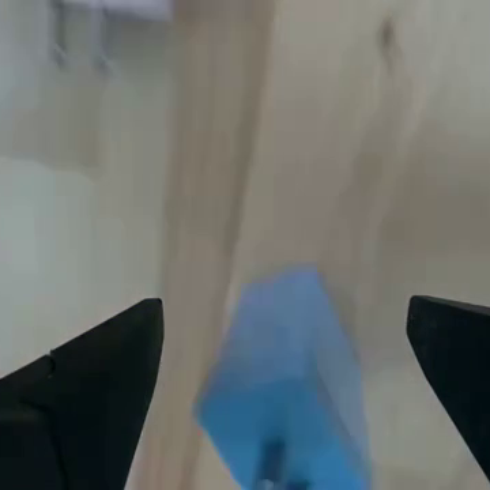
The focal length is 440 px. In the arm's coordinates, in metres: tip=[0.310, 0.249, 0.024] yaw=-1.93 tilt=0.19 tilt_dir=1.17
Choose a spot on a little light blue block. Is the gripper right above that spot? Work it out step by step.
Little light blue block: at (283, 395)
Where the gripper would land: (293, 318)
Offset right in the image ≈ 0.001 m
Offset up in the image ≈ -0.005 m
Image right, in the arm's axes = (cos(yaw), sin(yaw)) = (cos(-1.93), sin(-1.93)) = (-0.352, -0.936)
Image up, in the arm's axes = (-sin(yaw), cos(yaw)) = (0.936, -0.352)
Move = offset right × image right + offset up × image up = 0.001 × (-0.352, -0.936) + (-0.005) × (0.936, -0.352) = (-0.005, 0.001) m
Target = tip + move = (0.310, 0.249) + (-0.005, 0.001) = (0.305, 0.250) m
Length of the move = √((-0.005)² + 0.001²) = 0.005 m
Lined up (within 0.02 m)? 0.005 < 0.02, so yes
